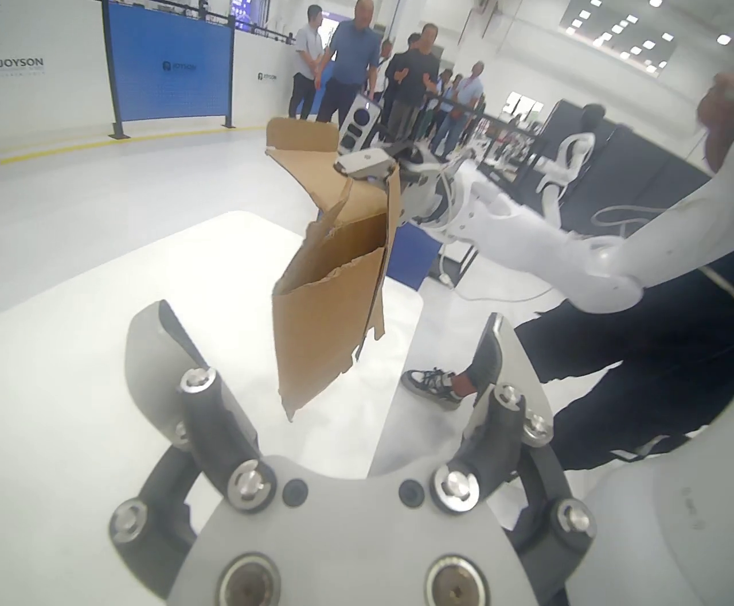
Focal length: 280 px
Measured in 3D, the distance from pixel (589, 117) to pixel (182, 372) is 3.71 m.
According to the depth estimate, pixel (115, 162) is 2.16 m from the camera.
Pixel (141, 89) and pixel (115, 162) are 0.93 m apart.
